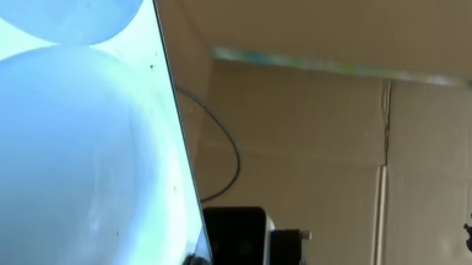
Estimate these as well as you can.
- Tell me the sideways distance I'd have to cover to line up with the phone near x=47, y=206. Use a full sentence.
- Centering the tool tip on the phone near x=47, y=206 calls for a sideways translation of 3.9 centimeters left.
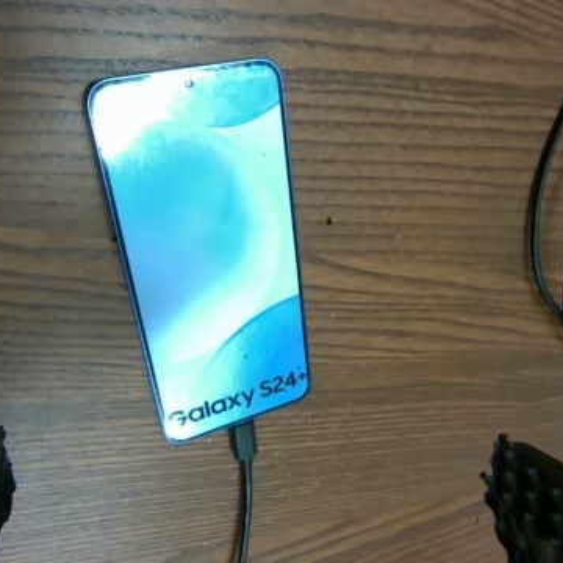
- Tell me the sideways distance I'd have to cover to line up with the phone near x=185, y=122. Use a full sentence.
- Centering the tool tip on the phone near x=185, y=122 calls for a sideways translation of 2.6 centimeters left.
